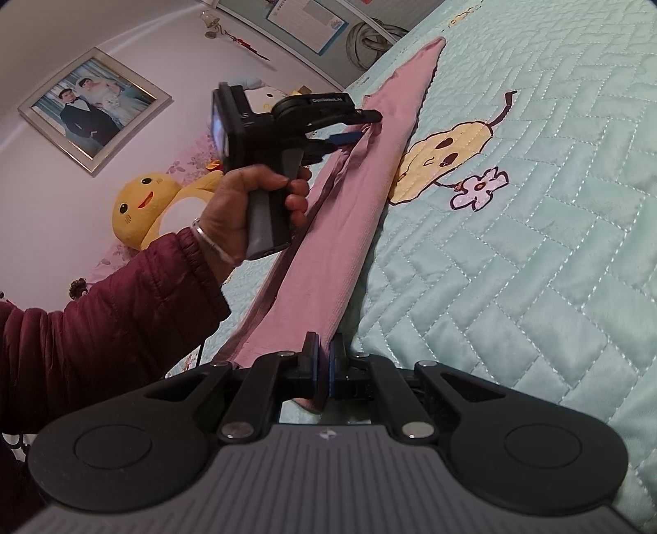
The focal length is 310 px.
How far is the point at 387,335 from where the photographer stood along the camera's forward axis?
0.134 metres

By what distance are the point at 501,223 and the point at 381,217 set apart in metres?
0.106

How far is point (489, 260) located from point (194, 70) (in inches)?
95.63

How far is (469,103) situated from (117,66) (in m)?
2.378

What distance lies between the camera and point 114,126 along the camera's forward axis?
4.513 ft

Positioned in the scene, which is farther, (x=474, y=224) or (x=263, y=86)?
(x=263, y=86)

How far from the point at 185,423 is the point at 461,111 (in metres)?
0.254

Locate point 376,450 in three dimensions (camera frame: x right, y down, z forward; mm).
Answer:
(9, 36, 53)

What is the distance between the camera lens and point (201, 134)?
1521 mm

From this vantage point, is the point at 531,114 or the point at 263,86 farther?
the point at 263,86

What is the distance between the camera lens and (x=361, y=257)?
182 millimetres

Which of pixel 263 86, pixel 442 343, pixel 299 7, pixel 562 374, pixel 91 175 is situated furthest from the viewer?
pixel 299 7

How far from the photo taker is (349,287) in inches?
6.66

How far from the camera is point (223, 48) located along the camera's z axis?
75.51 inches

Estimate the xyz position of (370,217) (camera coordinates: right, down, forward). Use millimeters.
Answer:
(27, -33, 198)

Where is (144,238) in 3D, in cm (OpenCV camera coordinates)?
(-75.4, -12.3, 108.2)

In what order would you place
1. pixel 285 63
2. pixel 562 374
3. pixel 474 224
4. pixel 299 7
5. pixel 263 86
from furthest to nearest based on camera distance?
pixel 285 63
pixel 299 7
pixel 263 86
pixel 474 224
pixel 562 374

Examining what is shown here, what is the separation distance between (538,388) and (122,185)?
185.7 cm

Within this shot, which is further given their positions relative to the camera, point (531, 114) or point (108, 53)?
point (108, 53)

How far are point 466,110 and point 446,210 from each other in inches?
4.43

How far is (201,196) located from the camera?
116.1cm

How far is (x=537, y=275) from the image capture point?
8.4 centimetres

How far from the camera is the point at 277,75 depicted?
7.056 ft
